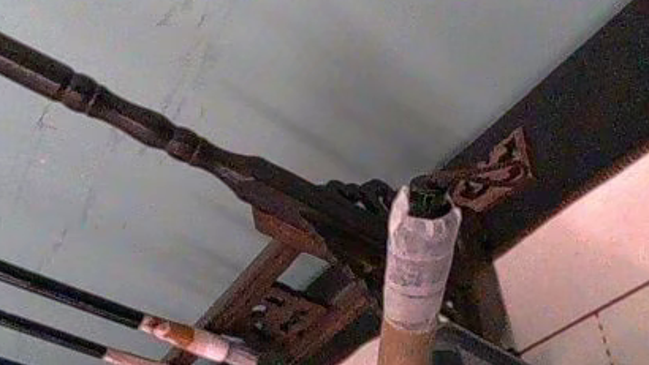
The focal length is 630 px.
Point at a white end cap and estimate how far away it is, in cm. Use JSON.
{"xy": [421, 253], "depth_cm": 14.4}
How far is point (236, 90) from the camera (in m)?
0.36
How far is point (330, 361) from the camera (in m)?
0.40
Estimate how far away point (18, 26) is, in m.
0.33
